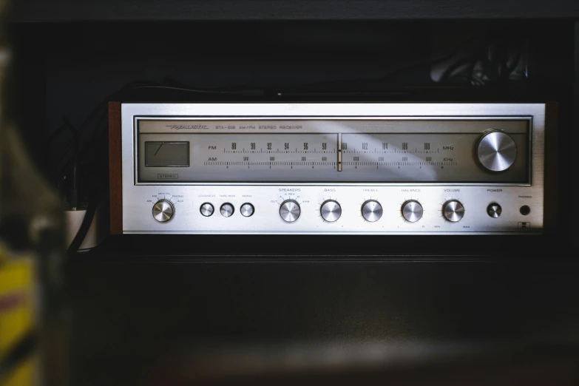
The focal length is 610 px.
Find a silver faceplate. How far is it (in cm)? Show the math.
Position in the image: (331, 191)
Endpoints: (124, 180), (541, 180)
Size in pixels = 541 - 124 = 417 px
True size: about 40.0 cm
Depth = focal length * true size / size in pixels = 610 * 40.0 / 417 = 58.5 cm
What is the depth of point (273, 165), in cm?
59.1
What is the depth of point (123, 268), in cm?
53.8
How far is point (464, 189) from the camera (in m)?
0.580
